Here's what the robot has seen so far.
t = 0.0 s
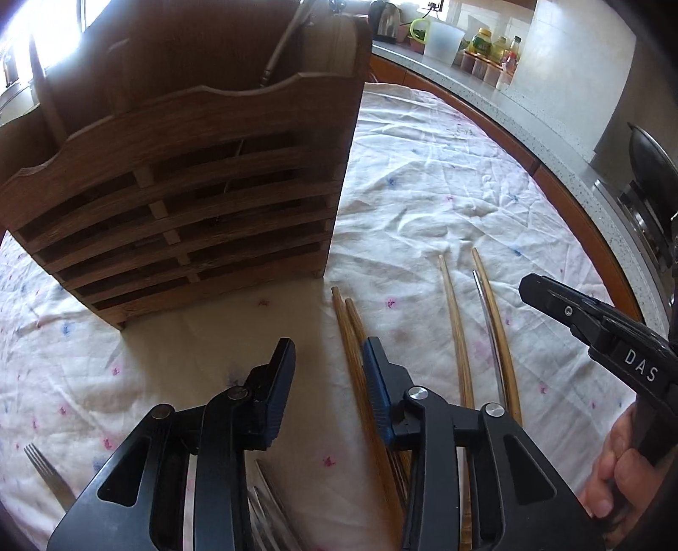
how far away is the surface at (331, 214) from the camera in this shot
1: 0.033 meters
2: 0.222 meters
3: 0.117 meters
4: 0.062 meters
3
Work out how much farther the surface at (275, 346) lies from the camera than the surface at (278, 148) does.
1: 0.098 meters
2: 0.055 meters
2
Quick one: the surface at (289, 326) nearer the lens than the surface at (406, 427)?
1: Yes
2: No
2
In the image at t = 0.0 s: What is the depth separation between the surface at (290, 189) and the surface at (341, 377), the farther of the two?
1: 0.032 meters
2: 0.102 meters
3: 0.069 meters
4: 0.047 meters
1
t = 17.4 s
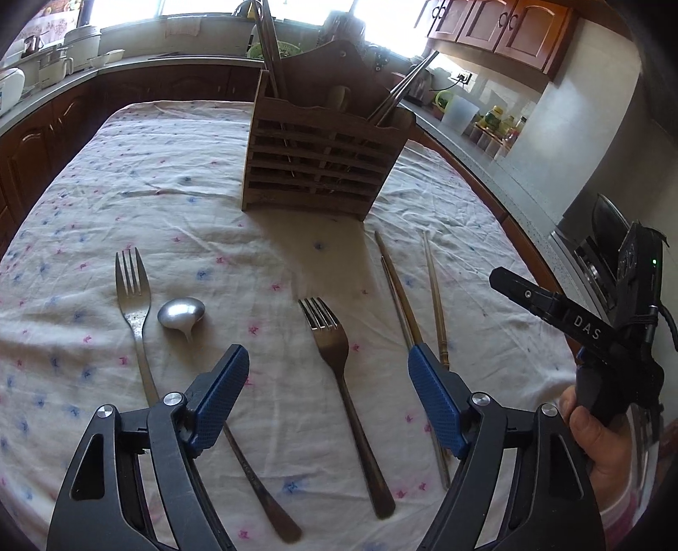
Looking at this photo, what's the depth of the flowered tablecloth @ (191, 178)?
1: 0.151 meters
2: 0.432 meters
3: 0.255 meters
3
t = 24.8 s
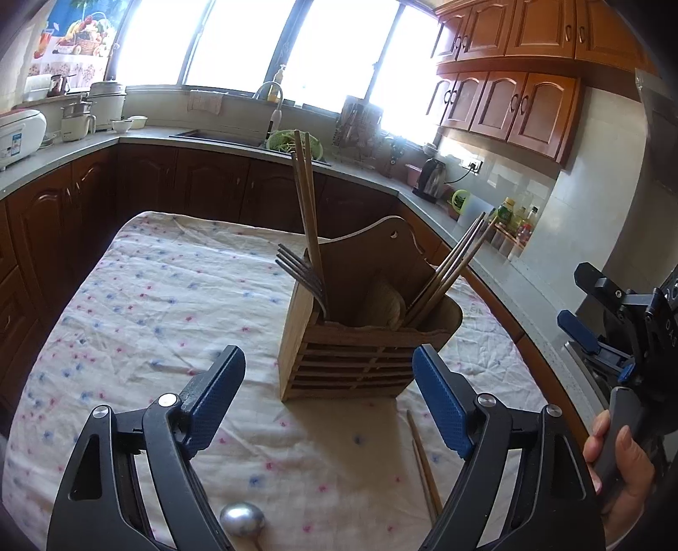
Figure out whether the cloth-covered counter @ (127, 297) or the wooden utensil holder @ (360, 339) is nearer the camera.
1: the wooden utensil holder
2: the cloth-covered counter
1
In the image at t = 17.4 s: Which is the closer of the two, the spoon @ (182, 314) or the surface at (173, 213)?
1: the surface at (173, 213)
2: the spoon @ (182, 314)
2
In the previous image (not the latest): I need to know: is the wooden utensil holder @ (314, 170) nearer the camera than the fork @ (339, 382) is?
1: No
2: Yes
1
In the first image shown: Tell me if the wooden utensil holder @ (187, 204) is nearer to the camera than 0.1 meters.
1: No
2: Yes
2
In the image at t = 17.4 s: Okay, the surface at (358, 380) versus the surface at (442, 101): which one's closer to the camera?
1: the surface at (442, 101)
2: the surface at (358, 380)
2
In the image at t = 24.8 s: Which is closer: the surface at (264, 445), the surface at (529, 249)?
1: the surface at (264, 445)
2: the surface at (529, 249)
1
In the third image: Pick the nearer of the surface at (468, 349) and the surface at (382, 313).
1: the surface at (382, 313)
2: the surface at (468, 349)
1
